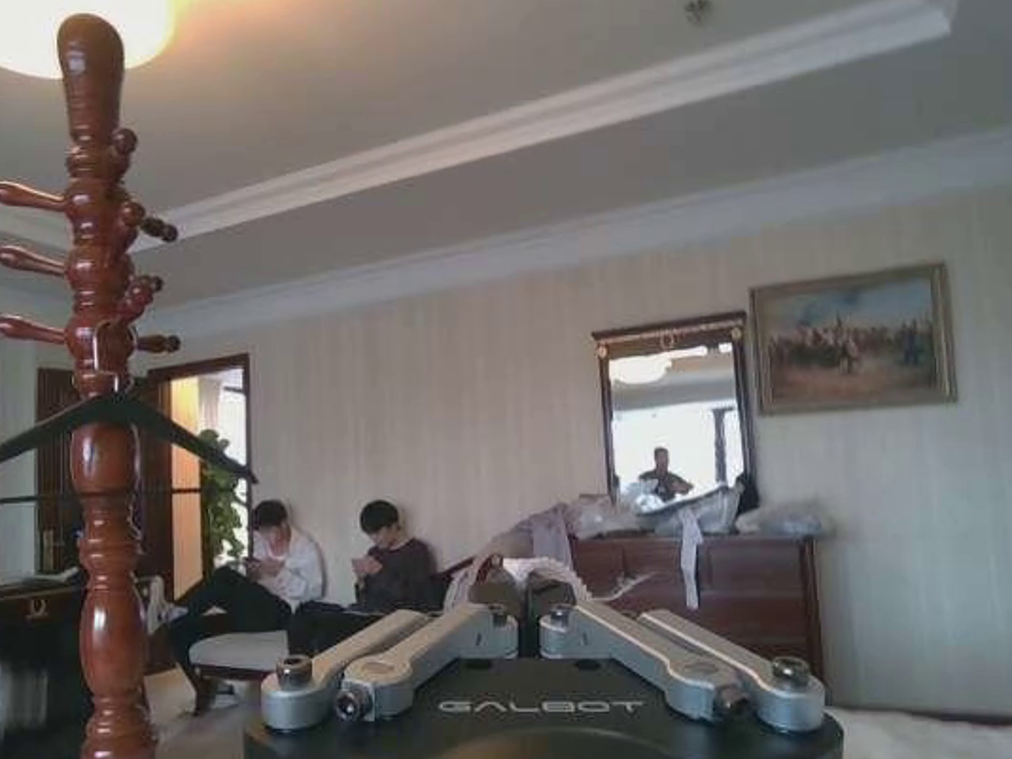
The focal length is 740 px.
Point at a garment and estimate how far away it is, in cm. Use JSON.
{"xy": [405, 583], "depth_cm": 391.2}
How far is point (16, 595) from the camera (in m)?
3.08
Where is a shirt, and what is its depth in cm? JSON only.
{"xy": [296, 583], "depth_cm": 439.9}
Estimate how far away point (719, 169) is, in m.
3.36
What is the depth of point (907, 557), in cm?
319.7
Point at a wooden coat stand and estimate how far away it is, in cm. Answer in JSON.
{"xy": [112, 296], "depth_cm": 98.8}
